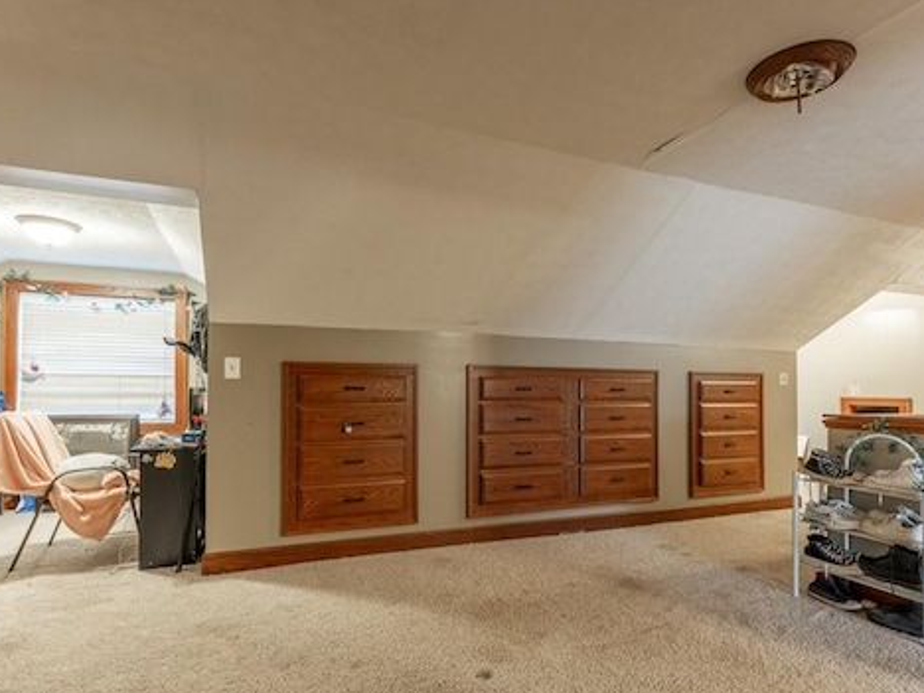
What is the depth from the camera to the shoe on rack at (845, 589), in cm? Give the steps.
Edges: (816, 578), (874, 604)
Actual size across the view ≈ 32.2 cm
Size in pixels = √((874 - 816)² + (604 - 578)²) = 64 px
Focal length ≈ 550 px
Depth = focal length × actual size / size in pixels = 550 × 32.2 / 64 = 276.7 cm
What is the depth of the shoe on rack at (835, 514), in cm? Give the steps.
Edges: (806, 507), (862, 525)
Actual size across the view ≈ 28.6 cm
Size in pixels = √((862 - 806)² + (525 - 507)²) = 59 px
Depth = focal length × actual size / size in pixels = 550 × 28.6 / 59 = 266.6 cm
